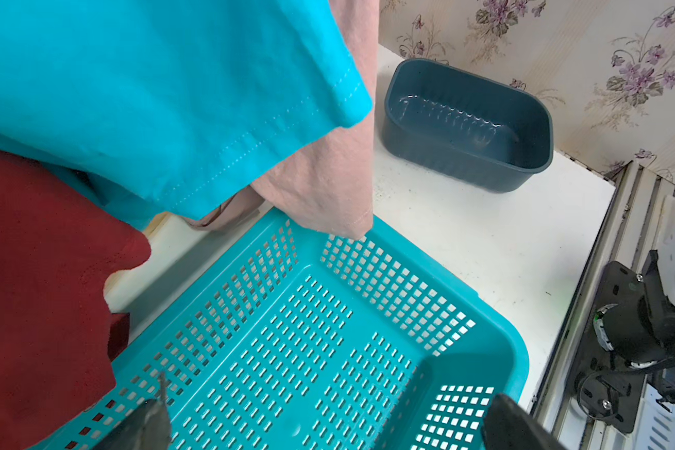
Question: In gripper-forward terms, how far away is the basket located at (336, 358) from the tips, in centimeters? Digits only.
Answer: 21.0

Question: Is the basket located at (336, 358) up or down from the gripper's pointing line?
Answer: down

